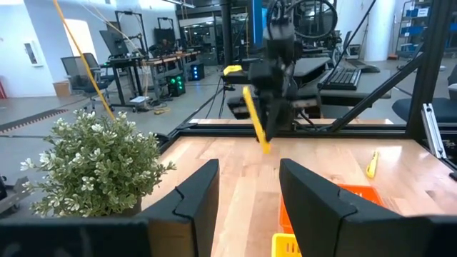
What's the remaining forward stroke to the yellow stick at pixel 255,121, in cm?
27.9 centimeters

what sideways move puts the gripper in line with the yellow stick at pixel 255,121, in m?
right by 0.032 meters

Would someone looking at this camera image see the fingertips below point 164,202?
no

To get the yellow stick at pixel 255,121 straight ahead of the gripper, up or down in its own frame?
down

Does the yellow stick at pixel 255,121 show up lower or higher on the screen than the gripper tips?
higher

